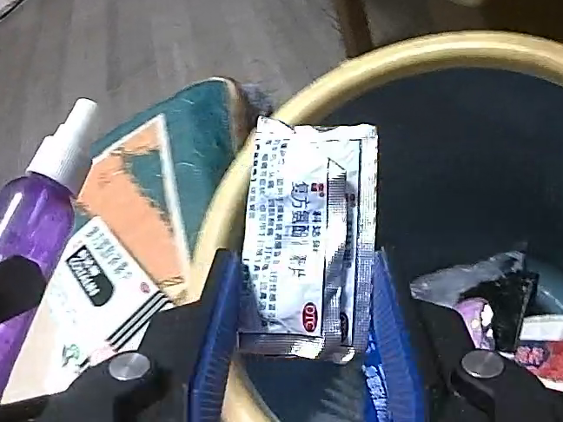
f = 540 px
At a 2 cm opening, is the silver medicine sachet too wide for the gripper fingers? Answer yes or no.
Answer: yes
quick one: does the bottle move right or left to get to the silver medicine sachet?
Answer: right
